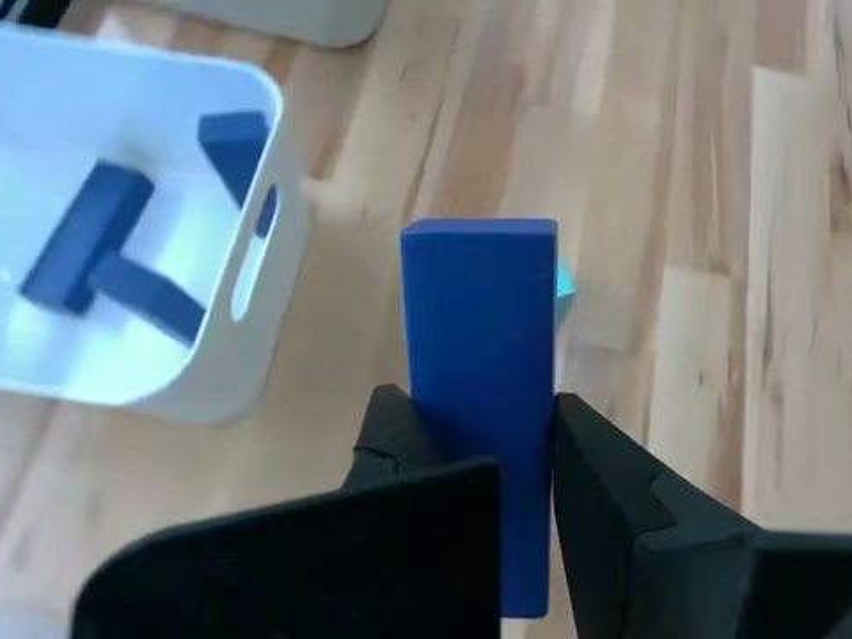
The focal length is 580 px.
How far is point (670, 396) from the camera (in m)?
0.27
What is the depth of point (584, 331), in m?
0.28
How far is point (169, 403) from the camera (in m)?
0.21
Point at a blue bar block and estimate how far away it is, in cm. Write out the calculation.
Pixel: (105, 212)
Edges: (48, 308), (126, 169)
Size in pixels = √((126 - 48)² + (308 - 169)²) = 159 px
Physical size ≈ 7.6 cm
Distance = focal length · physical size / size in pixels = 580 · 7.6 / 159 = 27.7 cm
